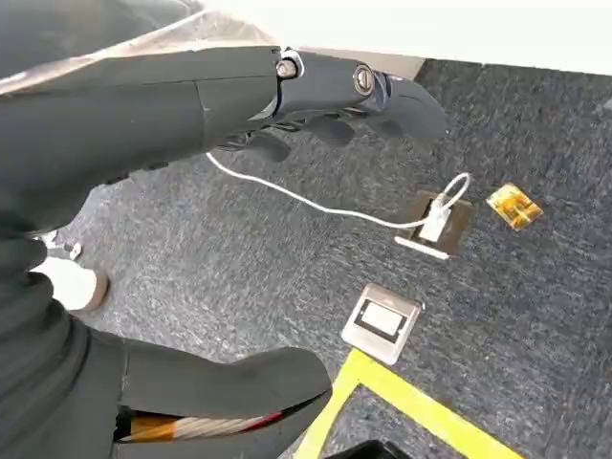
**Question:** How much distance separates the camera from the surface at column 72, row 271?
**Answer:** Approximately 117.9 centimeters.

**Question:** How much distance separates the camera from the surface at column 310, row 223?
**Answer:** Approximately 88.7 centimeters.

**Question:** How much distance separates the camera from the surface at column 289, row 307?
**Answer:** Approximately 82.2 centimeters.

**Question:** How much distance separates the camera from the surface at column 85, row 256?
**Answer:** Approximately 126.1 centimeters.

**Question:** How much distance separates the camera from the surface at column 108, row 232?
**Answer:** Approximately 125.4 centimeters.

